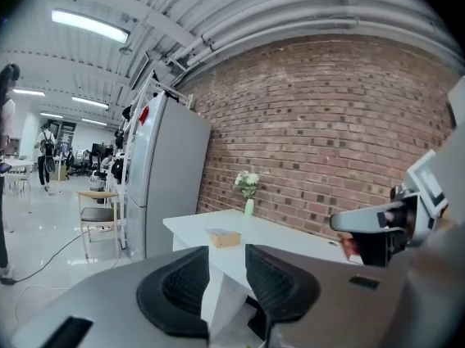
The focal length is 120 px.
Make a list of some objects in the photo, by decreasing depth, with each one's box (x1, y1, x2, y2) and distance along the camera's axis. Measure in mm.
1. black backpack: [111, 158, 128, 183], 970 mm
2. gray refrigerator: [125, 93, 211, 261], 859 mm
3. green vase: [244, 199, 254, 218], 840 mm
4. white flower bouquet: [235, 170, 259, 199], 830 mm
5. brown cardboard box: [206, 228, 241, 248], 400 mm

